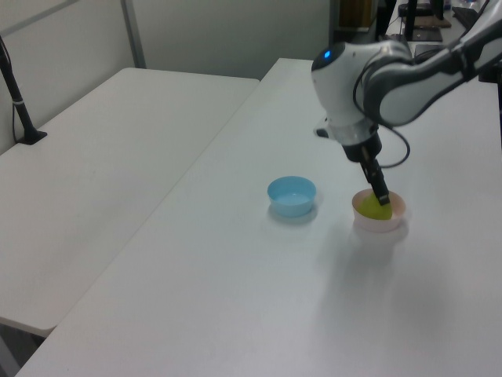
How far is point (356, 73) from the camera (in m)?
0.847
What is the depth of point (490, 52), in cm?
73.1
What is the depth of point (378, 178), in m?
0.940
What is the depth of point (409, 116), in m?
0.781
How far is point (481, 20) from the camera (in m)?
0.733
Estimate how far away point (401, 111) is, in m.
0.769
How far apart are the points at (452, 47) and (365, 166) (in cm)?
29.2
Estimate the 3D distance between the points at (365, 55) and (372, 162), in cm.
22.2
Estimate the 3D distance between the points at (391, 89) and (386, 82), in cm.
1.5
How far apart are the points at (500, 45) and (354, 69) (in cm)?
22.7
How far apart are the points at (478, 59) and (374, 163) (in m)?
0.286
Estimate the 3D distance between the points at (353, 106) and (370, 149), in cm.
10.9
